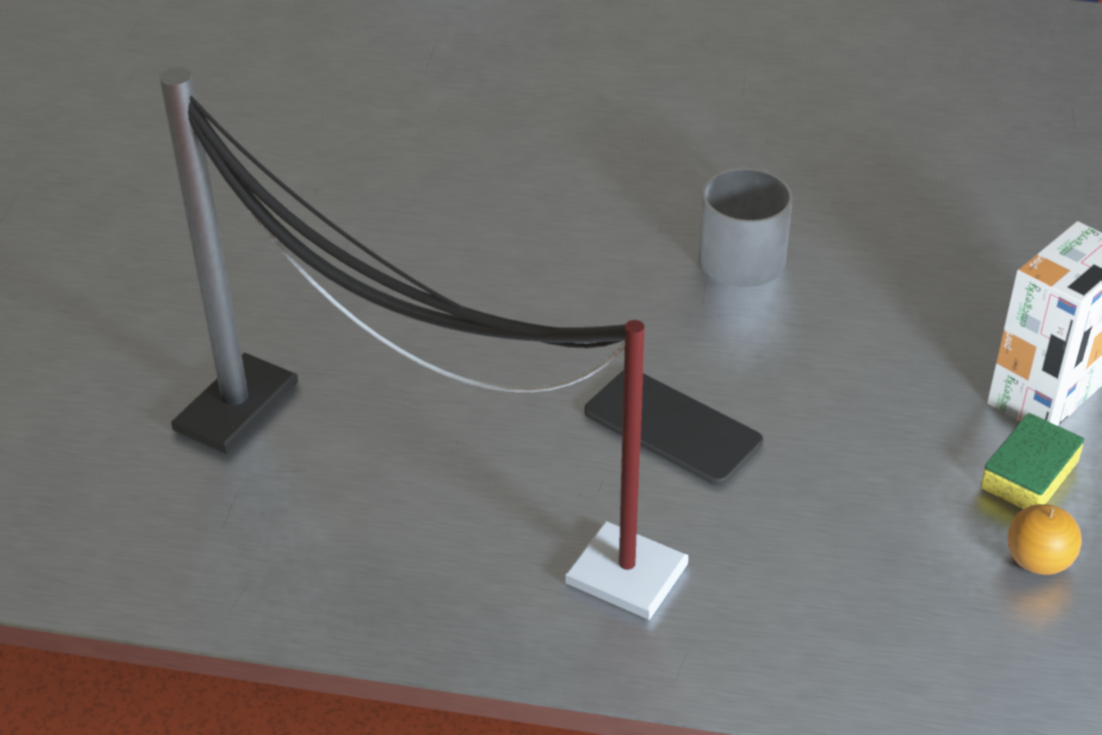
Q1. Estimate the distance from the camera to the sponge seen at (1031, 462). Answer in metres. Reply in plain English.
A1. The estimated depth of the sponge seen at (1031, 462) from the camera is 1.53m.

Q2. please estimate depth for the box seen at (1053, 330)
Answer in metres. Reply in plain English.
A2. The depth of the box seen at (1053, 330) is 1.52m.

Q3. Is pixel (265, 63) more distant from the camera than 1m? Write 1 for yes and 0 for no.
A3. 1

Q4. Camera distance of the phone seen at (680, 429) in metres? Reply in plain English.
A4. By my estimate, the phone seen at (680, 429) is 1.60m from the camera.

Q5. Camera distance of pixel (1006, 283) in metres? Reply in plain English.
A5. The distance from the camera to pixel (1006, 283) is 1.76m.

